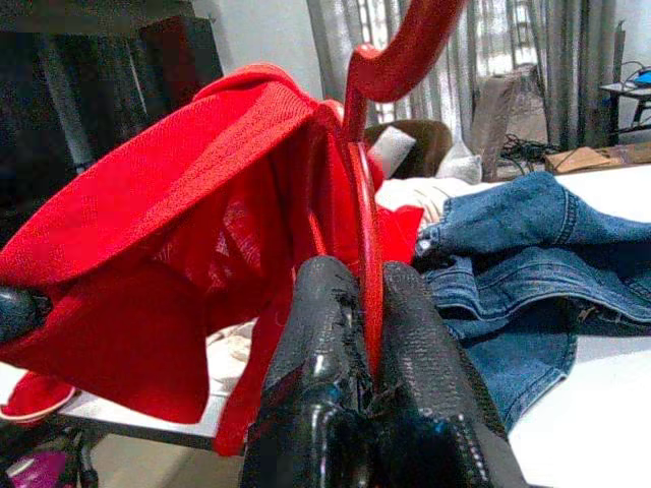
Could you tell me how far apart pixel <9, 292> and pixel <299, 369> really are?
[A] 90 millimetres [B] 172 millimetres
B
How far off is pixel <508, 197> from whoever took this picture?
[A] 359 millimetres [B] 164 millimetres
A
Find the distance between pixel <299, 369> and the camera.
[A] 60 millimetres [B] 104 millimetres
A
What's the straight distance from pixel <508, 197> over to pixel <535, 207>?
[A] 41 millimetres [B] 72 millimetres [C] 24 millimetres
C
